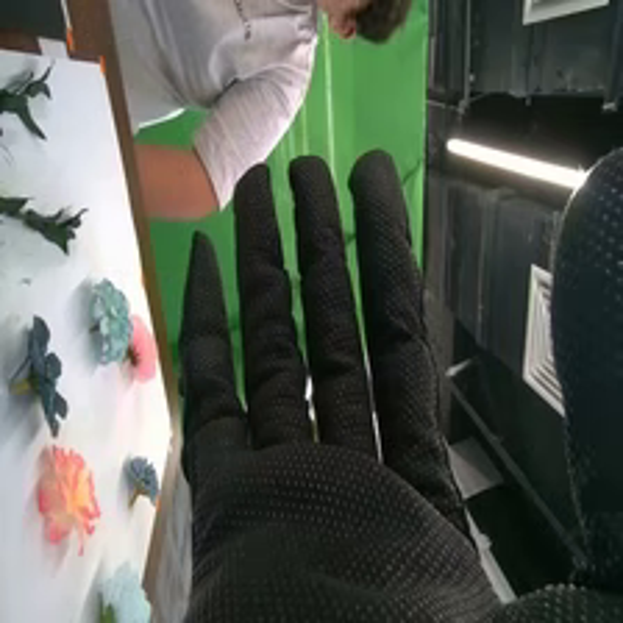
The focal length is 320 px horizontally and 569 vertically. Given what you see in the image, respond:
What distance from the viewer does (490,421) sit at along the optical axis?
8.661 feet

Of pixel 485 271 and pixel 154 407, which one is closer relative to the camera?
pixel 154 407

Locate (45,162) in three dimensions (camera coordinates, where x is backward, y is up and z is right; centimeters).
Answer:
(-24.6, 6.5, -21.2)

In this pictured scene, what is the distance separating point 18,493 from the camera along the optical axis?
0.621 feet

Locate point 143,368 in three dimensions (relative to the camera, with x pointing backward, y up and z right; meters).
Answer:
(-0.348, -0.037, -0.191)

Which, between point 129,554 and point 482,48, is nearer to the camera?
point 129,554

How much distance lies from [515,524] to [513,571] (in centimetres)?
29.3

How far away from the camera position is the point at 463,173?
2.408 meters

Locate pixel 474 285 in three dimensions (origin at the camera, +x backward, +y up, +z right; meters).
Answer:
(-2.372, 0.104, 1.212)

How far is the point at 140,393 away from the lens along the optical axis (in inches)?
14.69

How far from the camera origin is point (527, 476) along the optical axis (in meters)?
2.369

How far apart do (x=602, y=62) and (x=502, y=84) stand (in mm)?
541

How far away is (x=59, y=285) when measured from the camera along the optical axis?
247 millimetres

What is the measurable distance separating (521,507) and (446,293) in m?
1.251

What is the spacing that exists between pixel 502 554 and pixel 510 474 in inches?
19.97

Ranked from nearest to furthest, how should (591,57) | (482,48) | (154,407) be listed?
(154,407) < (591,57) < (482,48)

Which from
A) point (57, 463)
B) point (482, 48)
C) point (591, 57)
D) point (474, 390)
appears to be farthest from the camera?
point (474, 390)

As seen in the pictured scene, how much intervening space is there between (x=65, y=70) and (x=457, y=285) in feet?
8.677

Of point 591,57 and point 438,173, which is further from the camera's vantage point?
point 438,173

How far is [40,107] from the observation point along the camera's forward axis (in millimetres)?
247

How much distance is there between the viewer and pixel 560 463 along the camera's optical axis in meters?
2.106

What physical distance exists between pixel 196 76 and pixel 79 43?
311mm

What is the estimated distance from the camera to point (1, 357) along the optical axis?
0.615 ft
